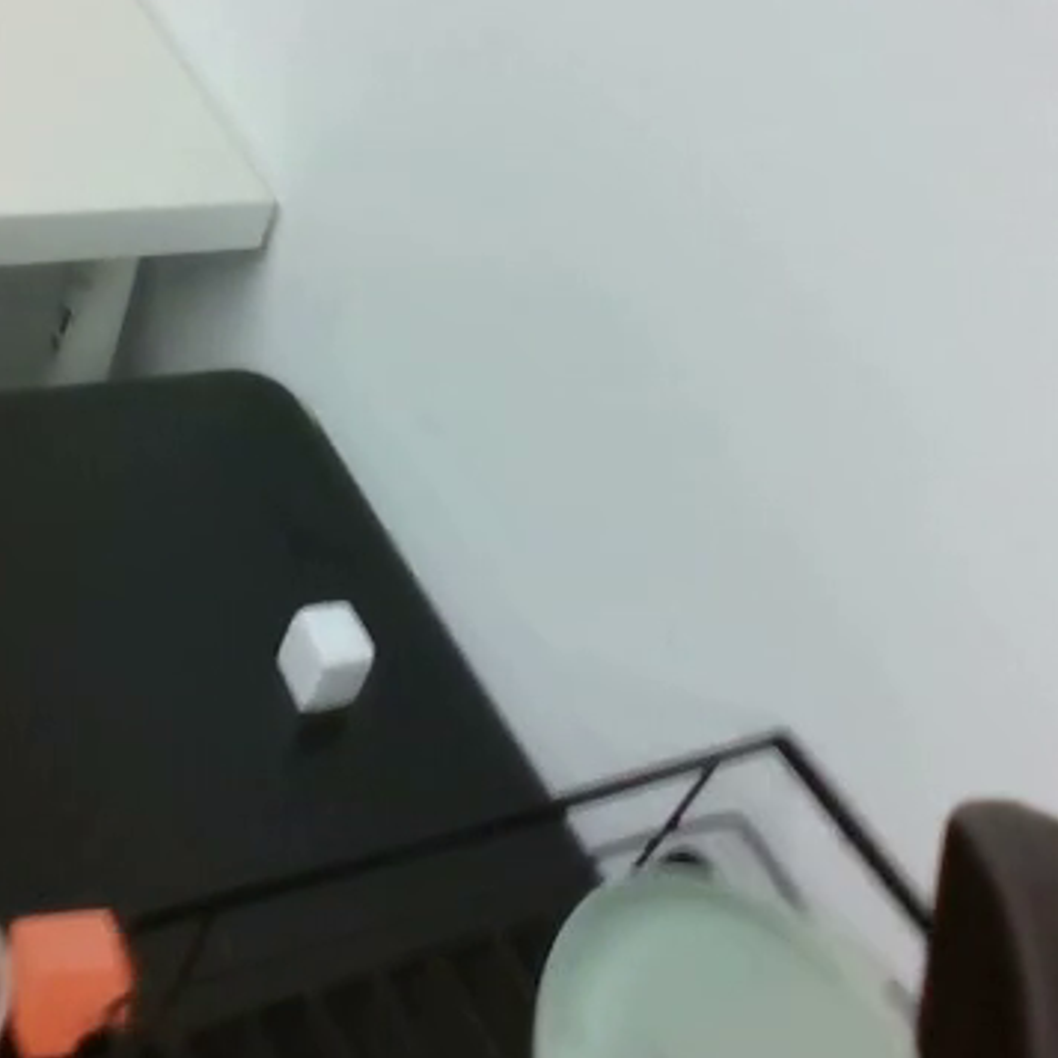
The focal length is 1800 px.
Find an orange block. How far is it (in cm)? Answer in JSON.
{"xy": [69, 958], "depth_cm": 65.1}
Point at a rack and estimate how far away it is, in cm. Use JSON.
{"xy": [417, 1035], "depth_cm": 70.1}
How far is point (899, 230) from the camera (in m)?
0.676
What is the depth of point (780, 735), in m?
0.751
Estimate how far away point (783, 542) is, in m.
0.750
